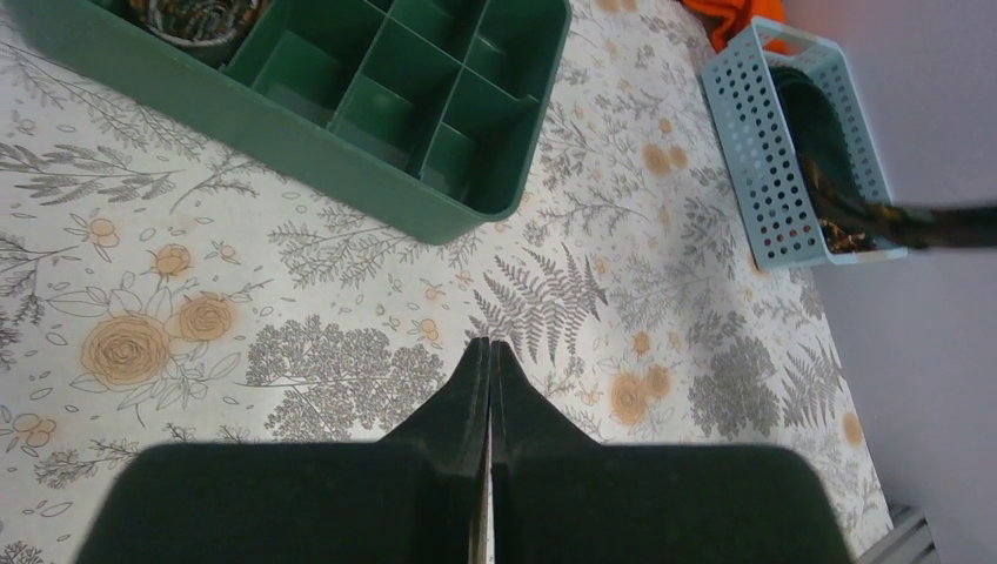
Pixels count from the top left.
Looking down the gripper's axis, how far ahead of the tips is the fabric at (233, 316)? 10.0 cm.
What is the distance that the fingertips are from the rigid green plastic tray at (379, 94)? 30.4 cm.
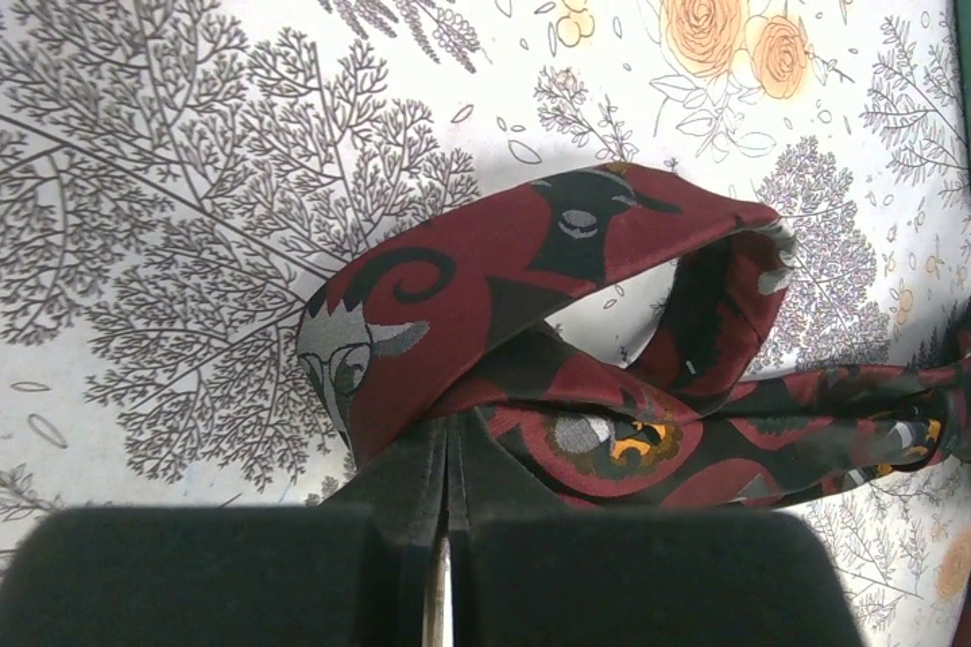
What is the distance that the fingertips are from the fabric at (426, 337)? 3.6 cm.
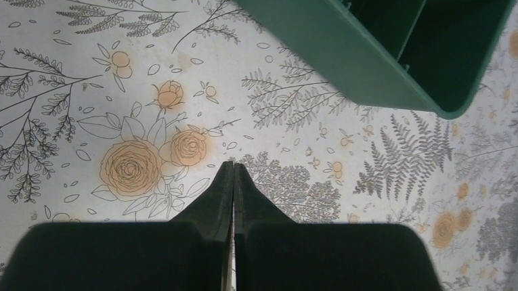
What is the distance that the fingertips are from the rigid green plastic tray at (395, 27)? 16.1 cm.
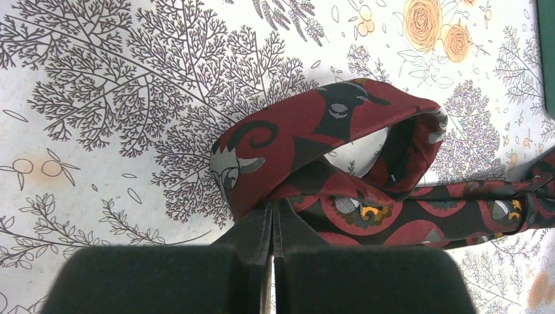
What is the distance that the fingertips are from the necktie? 6.8 cm.
